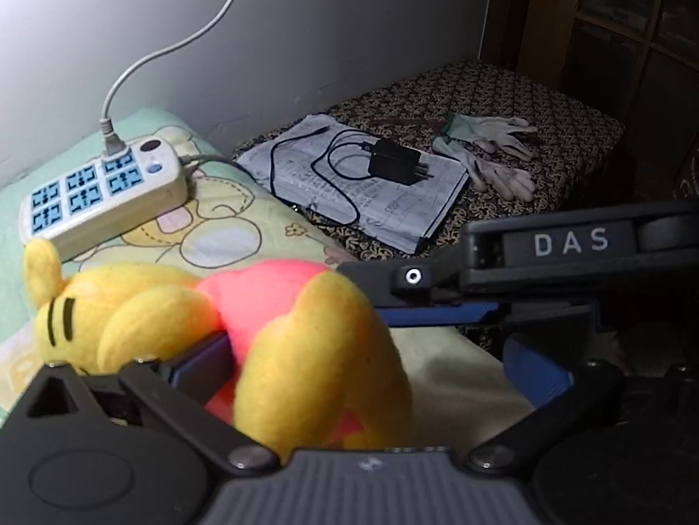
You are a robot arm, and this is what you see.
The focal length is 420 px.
Comparing the black charger and the cartoon-print blanket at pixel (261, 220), the smaller distance from the camera belongs to the cartoon-print blanket.
From the camera's viewpoint, the closer of the patterned cover and the white power strip is the white power strip.
Edge to edge, the black charger spans 5.2 cm.
